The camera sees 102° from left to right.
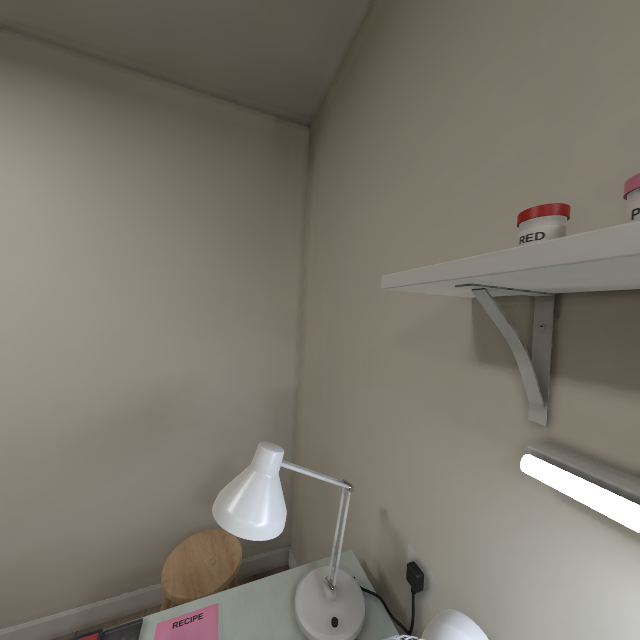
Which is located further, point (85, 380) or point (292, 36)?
point (85, 380)

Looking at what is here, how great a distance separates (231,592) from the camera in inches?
25.42

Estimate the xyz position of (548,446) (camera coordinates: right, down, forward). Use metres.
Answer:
(0.308, 0.170, 0.348)

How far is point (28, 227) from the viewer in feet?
3.441

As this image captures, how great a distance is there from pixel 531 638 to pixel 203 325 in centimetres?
135.5

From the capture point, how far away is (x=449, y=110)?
54.9 cm

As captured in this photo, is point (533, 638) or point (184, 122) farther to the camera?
point (184, 122)

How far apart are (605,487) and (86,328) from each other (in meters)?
1.582

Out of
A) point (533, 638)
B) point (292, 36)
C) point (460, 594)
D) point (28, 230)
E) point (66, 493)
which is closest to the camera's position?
point (533, 638)

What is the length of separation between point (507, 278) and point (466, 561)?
0.538m

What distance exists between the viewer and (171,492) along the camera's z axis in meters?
1.270

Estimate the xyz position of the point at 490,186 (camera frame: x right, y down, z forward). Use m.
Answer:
(0.303, -0.237, 0.459)

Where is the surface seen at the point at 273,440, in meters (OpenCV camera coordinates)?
(-0.261, 0.675, 1.448)

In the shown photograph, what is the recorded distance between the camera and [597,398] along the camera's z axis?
320mm

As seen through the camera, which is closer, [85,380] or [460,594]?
[460,594]

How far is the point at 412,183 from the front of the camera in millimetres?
649

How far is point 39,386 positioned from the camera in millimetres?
1078

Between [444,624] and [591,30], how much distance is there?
0.843m

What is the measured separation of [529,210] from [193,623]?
0.989 meters

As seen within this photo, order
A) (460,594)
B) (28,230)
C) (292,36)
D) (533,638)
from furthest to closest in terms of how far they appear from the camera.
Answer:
(28,230) → (292,36) → (460,594) → (533,638)

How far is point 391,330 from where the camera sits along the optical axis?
0.706m

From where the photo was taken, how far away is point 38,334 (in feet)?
3.514

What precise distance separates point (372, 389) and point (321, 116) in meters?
1.334
